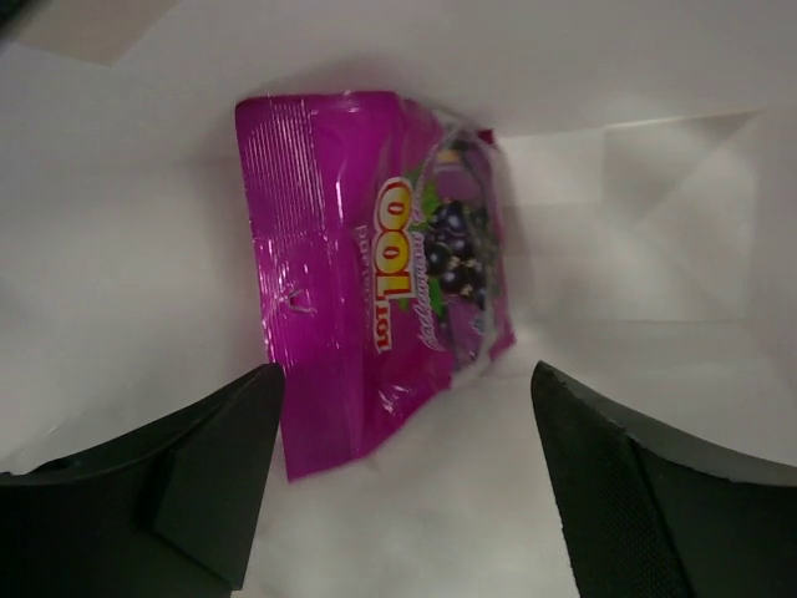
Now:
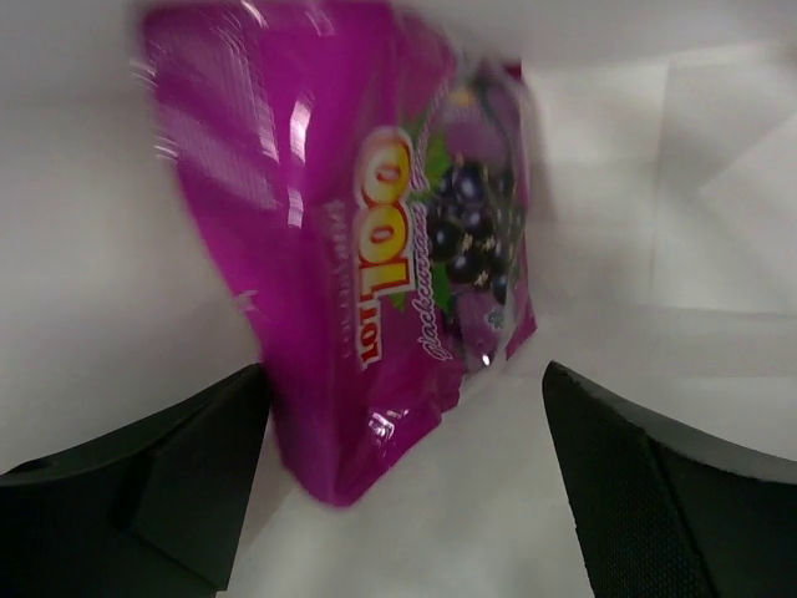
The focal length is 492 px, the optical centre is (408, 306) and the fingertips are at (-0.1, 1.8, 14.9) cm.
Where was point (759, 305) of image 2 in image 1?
[694, 316]
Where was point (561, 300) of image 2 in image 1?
[535, 318]
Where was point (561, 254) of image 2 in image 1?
[533, 280]
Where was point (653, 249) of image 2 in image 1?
[605, 273]
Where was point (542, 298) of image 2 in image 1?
[519, 317]
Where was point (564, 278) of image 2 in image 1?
[537, 300]
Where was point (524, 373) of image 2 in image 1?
[507, 375]
